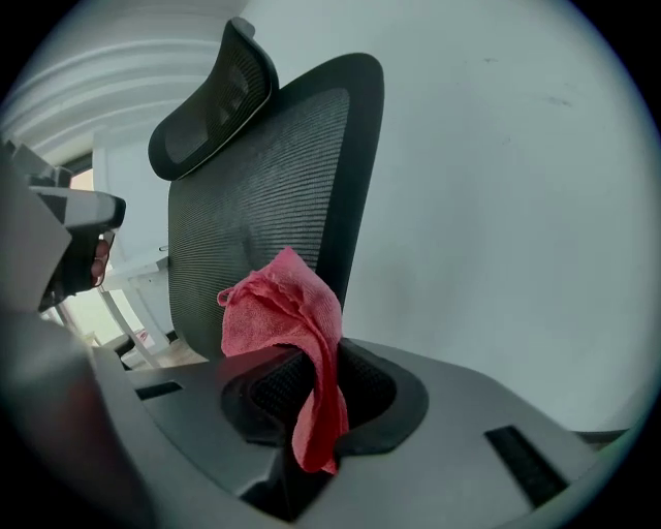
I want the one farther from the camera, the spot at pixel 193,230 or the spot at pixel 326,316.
That would be the spot at pixel 193,230.
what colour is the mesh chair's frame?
black
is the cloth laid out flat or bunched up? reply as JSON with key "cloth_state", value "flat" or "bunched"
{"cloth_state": "bunched"}
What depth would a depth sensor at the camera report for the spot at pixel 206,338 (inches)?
I'd say 8.6 inches.
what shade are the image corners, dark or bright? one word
Dark
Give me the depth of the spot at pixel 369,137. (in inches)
Close to 4.0 inches.
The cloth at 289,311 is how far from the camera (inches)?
Somewhere near 4.2 inches.
